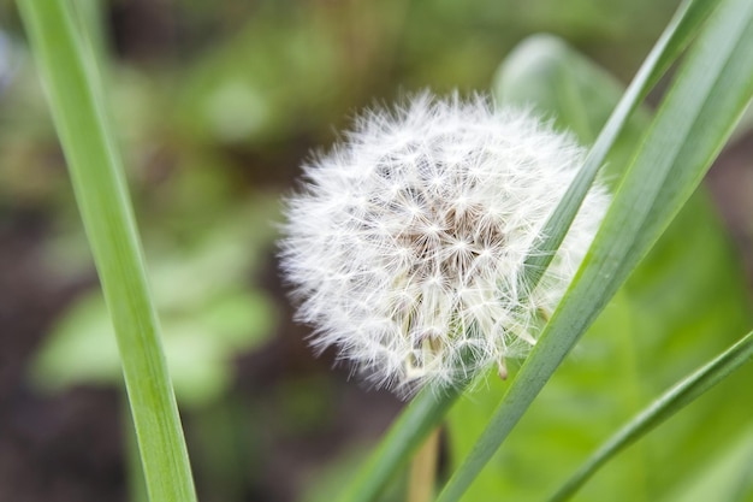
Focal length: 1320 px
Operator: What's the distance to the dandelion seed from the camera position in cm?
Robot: 17.4 centimeters
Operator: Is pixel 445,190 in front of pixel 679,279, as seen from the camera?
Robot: yes
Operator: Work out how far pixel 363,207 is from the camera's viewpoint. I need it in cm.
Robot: 18.0 centimeters
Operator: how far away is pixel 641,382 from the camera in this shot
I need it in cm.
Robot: 20.2 centimeters
